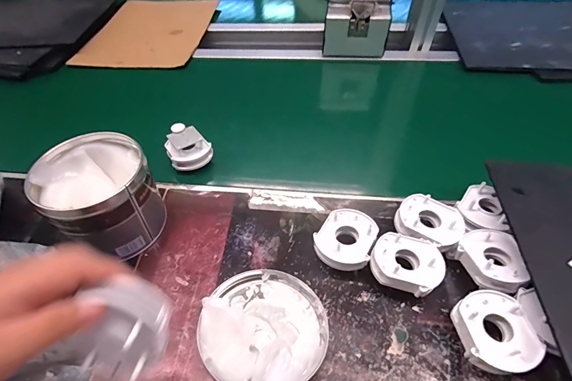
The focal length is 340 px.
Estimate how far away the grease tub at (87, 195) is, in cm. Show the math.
Endpoints: (25, 195), (161, 195)
Real size ≈ 16.8 cm
Size in the image = 161 - 25 = 136 px
Distance from the camera = focal length × real size / size in the image = 340 × 16.8 / 136 = 42.0 cm
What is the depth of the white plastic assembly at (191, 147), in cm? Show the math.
Endpoints: (164, 146), (212, 146)
Real size ≈ 7.3 cm
Size in the image = 212 - 164 = 48 px
Distance from the camera = focal length × real size / size in the image = 340 × 7.3 / 48 = 51.7 cm
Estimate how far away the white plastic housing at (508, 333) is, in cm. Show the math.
Endpoints: (471, 292), (522, 373)
Real size ≈ 8.7 cm
Size in the image = √((522 - 471)² + (373 - 292)²) = 96 px
Distance from the camera = focal length × real size / size in the image = 340 × 8.7 / 96 = 30.8 cm
